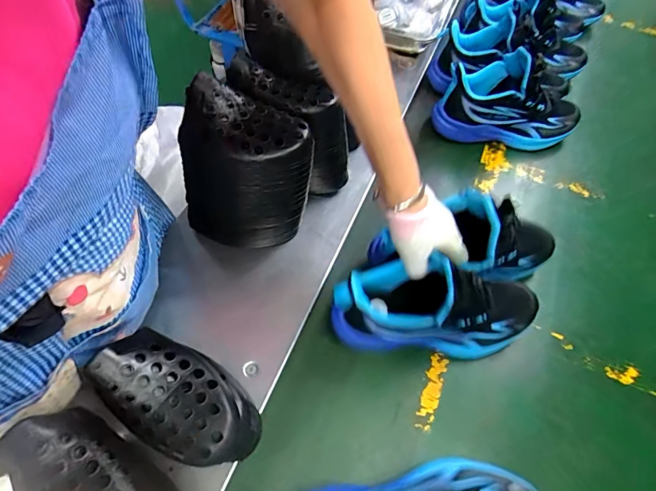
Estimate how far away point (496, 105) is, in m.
0.646
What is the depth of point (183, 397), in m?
0.339
